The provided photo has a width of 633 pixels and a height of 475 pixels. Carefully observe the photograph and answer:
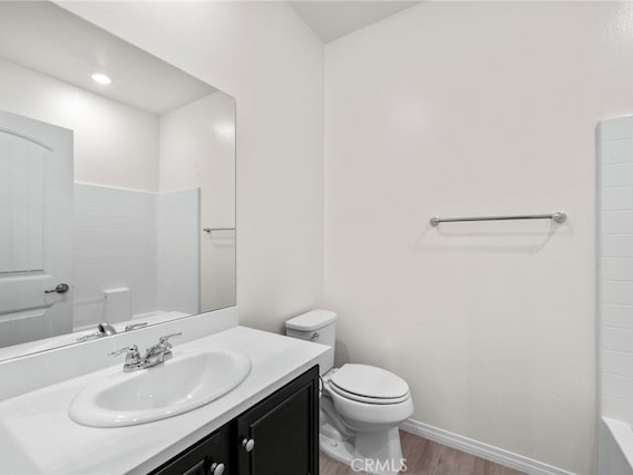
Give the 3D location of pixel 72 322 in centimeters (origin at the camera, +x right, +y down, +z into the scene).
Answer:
(-74, 26, 95)

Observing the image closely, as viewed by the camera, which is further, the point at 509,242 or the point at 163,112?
the point at 509,242

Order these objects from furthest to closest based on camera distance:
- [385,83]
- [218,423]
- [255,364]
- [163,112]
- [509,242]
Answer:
1. [385,83]
2. [509,242]
3. [163,112]
4. [255,364]
5. [218,423]

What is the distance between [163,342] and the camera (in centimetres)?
104

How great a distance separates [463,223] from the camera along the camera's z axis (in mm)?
1603

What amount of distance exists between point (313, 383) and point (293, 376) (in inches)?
6.2

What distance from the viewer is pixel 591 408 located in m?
1.30

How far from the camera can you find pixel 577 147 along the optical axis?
4.37ft

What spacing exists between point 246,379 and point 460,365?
126 cm

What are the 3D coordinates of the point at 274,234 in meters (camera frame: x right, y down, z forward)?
(-0.23, -0.02, 1.70)

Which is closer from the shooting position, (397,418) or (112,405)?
(112,405)

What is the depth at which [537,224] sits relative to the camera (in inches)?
55.6

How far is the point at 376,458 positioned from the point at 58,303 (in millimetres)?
1494

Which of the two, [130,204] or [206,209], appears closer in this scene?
[130,204]

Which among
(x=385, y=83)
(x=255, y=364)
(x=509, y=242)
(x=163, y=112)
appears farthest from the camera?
(x=385, y=83)

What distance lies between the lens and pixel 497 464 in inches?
59.2

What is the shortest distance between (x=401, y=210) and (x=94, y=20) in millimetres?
1567

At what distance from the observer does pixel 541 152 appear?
4.64 feet

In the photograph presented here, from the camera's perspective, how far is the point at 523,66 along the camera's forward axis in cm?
146

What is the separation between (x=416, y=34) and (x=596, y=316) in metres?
1.75

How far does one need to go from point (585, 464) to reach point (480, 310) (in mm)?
771

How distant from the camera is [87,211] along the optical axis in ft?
3.25

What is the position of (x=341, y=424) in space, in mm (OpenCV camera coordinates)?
(141, 1025, 1647)
